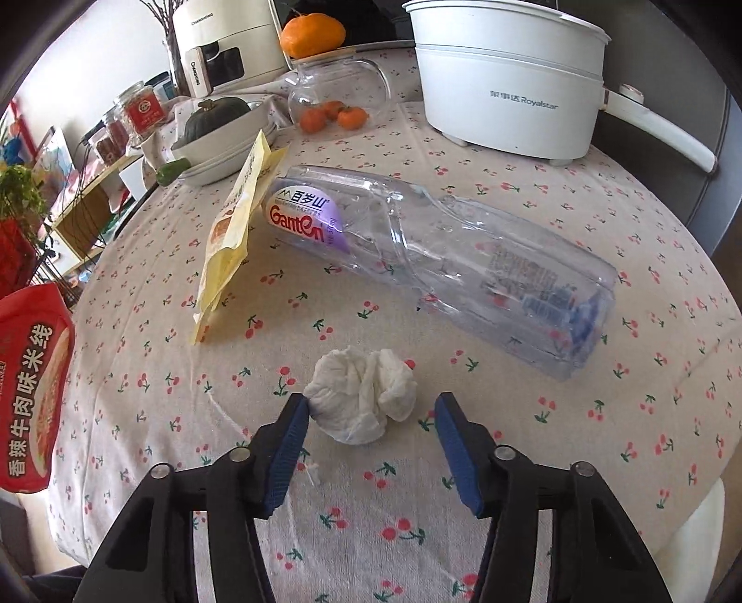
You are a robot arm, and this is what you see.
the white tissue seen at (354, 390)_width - 1.8 in
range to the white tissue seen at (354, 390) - 4.6 in
